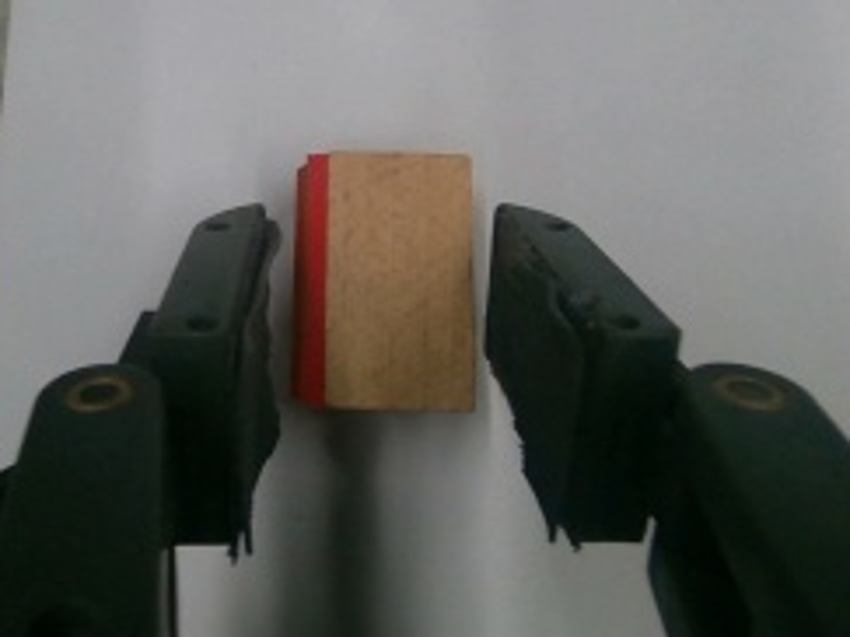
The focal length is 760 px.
how big is the wooden block lengthwise
(in inches)
Answer: 1.3 inches.
Not the length, the width: how wide is the wooden block? (in inches)
Answer: 0.9 inches.
